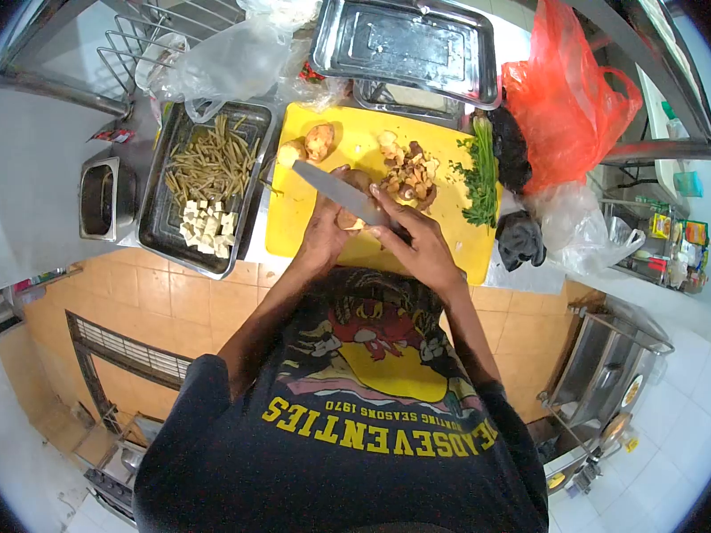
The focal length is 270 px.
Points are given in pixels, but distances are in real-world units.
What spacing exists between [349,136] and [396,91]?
0.139 metres

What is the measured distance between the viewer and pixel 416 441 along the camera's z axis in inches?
7.68

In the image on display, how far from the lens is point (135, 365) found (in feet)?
5.053

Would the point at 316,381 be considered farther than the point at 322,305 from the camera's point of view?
No

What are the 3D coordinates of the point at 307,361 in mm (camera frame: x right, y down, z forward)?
(-51, 102, 277)

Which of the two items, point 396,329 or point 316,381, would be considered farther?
point 396,329

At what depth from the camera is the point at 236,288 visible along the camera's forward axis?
146.4cm

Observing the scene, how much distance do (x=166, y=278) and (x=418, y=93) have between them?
165.0cm

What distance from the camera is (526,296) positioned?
1.453 metres

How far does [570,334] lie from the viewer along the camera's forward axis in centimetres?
152.1

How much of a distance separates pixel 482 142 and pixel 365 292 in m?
0.367

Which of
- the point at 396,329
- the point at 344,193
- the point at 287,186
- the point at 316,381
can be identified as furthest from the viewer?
the point at 287,186

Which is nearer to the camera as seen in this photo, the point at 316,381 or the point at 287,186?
the point at 316,381

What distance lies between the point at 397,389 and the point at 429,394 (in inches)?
1.47

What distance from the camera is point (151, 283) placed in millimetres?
1334

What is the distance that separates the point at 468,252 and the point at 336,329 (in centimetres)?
32.2

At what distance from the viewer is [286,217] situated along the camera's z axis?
1.594ft

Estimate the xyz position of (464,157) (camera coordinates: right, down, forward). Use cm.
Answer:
(21.4, -21.2, 47.2)

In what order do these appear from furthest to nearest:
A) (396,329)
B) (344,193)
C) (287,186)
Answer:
(287,186) > (396,329) > (344,193)

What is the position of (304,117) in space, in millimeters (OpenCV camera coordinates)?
(-93, -276, 446)

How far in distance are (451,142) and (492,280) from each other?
30.3cm

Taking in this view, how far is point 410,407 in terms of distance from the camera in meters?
0.233

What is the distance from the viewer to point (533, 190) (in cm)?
45.1
